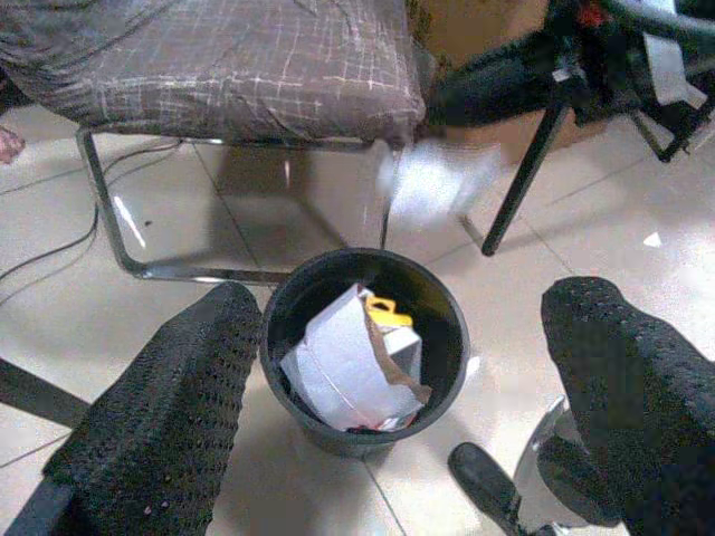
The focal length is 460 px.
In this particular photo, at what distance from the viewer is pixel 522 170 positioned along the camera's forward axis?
2.451 ft

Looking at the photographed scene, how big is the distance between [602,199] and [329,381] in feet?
2.612

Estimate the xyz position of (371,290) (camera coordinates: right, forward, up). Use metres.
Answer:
(0.011, 0.669, -0.035)

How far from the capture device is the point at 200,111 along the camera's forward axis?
51.7 cm

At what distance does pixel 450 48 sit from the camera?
82.3cm

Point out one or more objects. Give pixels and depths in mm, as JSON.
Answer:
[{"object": "small yellow scrap", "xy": [384, 310], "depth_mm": 638}]

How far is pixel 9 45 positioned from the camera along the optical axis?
456 millimetres

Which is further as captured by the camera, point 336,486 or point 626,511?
point 336,486

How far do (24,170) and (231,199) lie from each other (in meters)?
0.440

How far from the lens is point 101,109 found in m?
0.515

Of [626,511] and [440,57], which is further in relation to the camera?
[440,57]

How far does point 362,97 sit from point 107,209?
1.422 feet

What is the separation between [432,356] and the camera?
0.624 meters

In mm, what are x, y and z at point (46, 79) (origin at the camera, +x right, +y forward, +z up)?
(-344, 490, 202)

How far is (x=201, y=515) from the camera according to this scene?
7.8 centimetres

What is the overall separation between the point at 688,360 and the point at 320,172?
0.974 meters

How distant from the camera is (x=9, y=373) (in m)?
0.383

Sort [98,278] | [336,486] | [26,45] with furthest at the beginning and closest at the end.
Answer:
[98,278], [336,486], [26,45]
